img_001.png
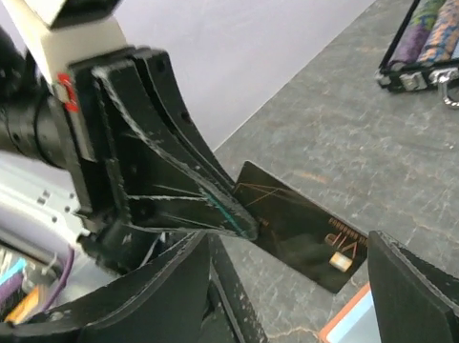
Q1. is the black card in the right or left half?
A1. Right.

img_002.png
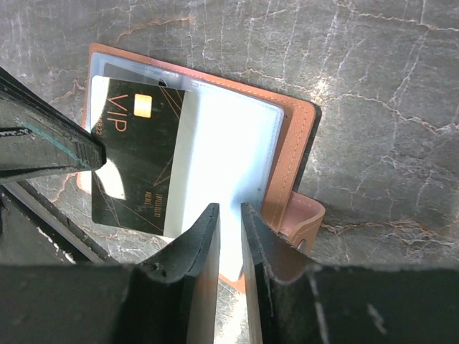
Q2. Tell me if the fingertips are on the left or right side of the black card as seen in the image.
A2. Right.

